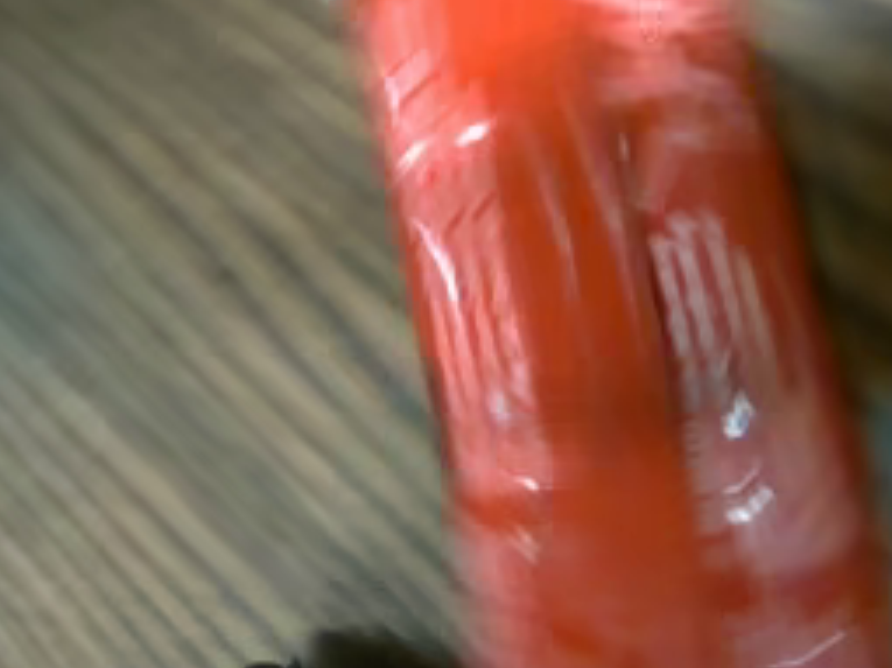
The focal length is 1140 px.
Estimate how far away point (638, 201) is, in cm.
8.0
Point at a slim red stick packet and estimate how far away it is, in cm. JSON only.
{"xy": [690, 645], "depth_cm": 7.7}
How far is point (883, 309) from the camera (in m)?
0.079
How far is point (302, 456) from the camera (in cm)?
10.4
